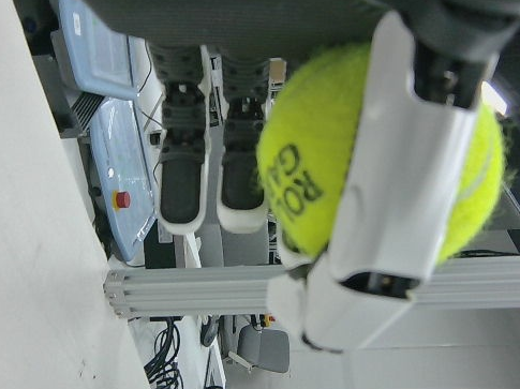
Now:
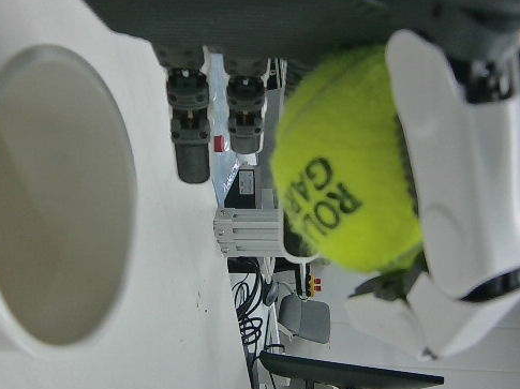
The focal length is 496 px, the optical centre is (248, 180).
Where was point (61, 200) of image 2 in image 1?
out of view
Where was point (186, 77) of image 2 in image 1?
moved
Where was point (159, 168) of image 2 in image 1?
[19, 248]
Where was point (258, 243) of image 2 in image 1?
[151, 304]
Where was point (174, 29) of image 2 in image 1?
on the gripper
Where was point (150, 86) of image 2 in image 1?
[5, 169]
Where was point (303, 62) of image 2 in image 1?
on the gripper
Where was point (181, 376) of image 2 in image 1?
out of view
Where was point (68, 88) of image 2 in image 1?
out of view
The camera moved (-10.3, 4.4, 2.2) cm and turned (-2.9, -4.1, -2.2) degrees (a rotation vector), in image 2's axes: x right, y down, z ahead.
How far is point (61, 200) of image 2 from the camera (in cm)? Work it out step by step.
Match in image 1: out of view, so can't triangulate
Depth by eye ≈ 20.4 cm
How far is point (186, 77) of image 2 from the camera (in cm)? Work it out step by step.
Match in image 1: it moved, so can't triangulate
Depth by eye ≈ 16.4 cm
